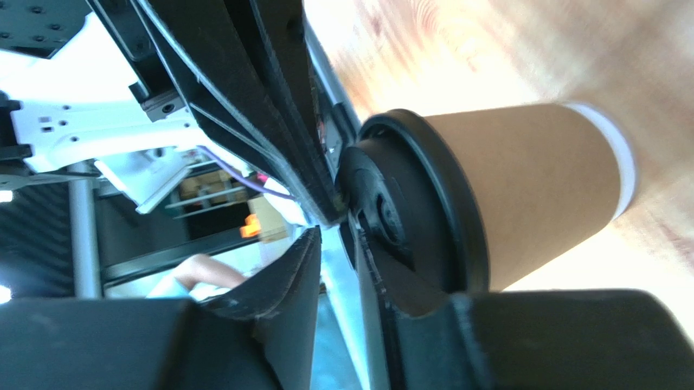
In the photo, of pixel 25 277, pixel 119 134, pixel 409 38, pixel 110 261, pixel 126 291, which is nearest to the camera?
pixel 409 38

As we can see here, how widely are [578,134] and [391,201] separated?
81mm

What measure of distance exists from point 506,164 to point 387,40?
0.219 meters

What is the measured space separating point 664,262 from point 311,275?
0.463 ft

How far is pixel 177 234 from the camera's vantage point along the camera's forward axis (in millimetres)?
4304

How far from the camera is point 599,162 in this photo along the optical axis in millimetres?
129

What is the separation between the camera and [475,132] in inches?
4.62

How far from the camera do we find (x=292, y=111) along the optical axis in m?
0.128

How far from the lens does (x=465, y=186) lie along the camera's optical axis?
0.346 ft

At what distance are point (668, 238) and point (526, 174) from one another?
0.073 metres

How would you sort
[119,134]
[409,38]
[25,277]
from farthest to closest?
[25,277]
[119,134]
[409,38]

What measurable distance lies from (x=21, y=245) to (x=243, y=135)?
4.273m

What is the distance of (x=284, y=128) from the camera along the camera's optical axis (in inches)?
5.10

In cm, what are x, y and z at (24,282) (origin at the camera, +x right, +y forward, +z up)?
(-282.7, 307.3, -78.9)

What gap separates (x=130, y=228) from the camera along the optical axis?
424.4 cm

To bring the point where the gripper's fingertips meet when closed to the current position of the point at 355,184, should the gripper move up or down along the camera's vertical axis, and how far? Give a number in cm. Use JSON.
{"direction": "up", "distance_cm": 2.0}

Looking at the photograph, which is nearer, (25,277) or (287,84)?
(287,84)

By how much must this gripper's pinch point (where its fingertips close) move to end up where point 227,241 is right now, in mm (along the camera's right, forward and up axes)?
(-1371, 4010, -556)

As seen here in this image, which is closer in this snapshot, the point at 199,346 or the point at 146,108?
the point at 199,346

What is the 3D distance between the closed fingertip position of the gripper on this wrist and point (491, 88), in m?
0.127

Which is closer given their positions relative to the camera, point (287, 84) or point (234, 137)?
point (287, 84)

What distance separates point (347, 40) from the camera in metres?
0.374

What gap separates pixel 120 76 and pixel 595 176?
0.432 m

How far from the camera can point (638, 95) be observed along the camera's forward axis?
0.131 metres

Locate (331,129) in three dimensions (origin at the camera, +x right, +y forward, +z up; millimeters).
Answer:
(-15, 472, 87)

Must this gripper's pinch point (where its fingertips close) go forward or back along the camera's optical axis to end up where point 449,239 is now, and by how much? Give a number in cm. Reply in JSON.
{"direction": "back", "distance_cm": 4.3}

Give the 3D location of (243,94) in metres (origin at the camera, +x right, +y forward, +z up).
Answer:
(-0.033, 0.117, 0.033)
